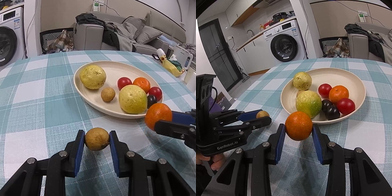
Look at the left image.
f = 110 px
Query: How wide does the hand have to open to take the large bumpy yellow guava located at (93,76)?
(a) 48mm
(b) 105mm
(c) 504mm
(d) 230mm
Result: a
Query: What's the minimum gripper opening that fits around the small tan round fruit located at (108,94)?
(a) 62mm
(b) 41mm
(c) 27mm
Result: c
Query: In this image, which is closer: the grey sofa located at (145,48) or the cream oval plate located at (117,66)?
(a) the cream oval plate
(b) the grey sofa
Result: a
